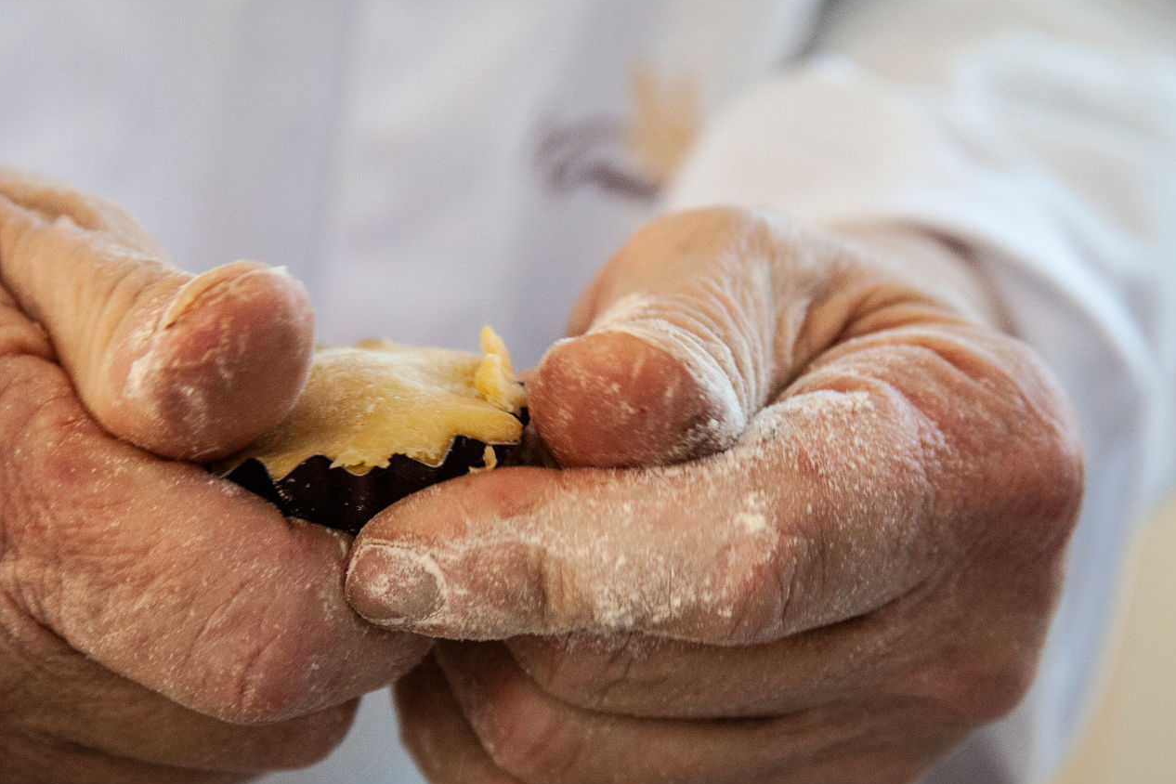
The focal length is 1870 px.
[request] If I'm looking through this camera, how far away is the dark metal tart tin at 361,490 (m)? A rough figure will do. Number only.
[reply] 0.28
